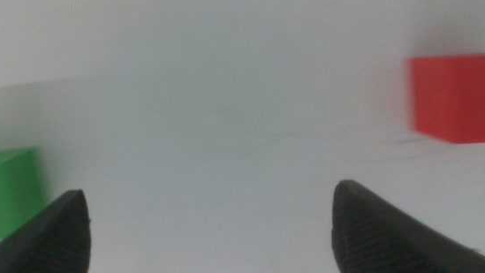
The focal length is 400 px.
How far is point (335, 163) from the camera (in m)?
0.29
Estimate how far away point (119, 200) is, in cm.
29.9
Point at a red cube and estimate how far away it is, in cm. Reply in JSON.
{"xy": [448, 77], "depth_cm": 23.2}
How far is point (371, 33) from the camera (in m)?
0.28
